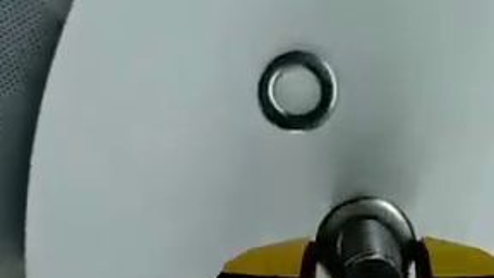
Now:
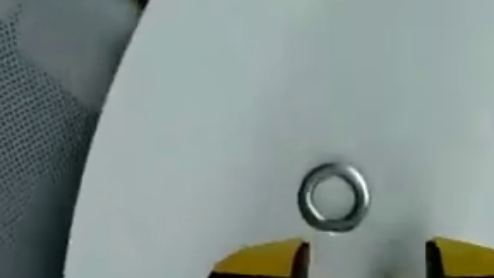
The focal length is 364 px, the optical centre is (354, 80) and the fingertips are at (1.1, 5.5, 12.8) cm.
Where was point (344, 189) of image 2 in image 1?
[310, 81]
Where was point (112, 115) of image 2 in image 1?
[80, 17]
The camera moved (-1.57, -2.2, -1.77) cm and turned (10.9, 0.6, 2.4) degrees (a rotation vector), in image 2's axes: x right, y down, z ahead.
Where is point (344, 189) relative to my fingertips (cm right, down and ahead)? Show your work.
Same point in image 1: (310, 81)
Lens distortion: small
Without the rotation = (310, 81) rotated by (-10.9, -0.6, -2.4) degrees = (307, 153)
Parallax in x = 307 − 344 = -37 px
Pixels from centre = 307 − 354 = -47 px
Depth = (focal length × move right − pixels from centre × move ahead) / parallax = (364 × (-1.57) − (-47) × (-1.77)) / (-37) = (-571.48 − 83.19) / (-37) = -654.67 / (-37) = 17.7 cm
Right of the camera = (x − centre x) × depth / focal length = (344 − 354) × 17.7 / 364 = -0.5 cm
Down from the camera = (y − centre y) × depth / focal length = (189 − 80) × 17.7 / 364 = 5.3 cm
From the fingertips = (right, down, depth) − fingertips = (-0.5, 5.3, 17.7) − (1.1, 5.5, 12.8) = (-1.6, -0.2, 4.9) cm
Between the fingers? no
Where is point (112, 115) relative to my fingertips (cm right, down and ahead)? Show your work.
Same point in image 1: (80, 17)
Lens distortion: too large to triangulate
Estimated depth ≈ 19.1 cm
Right of the camera ≈ -15.2 cm
Down from the camera ≈ 2.2 cm
From the fingertips = (right, down, depth) − fingertips = (-15.2, 2.2, 19.1) − (1.1, 5.5, 12.8) = (-16.3, -3.3, 6.3) cm
Between the fingers? no
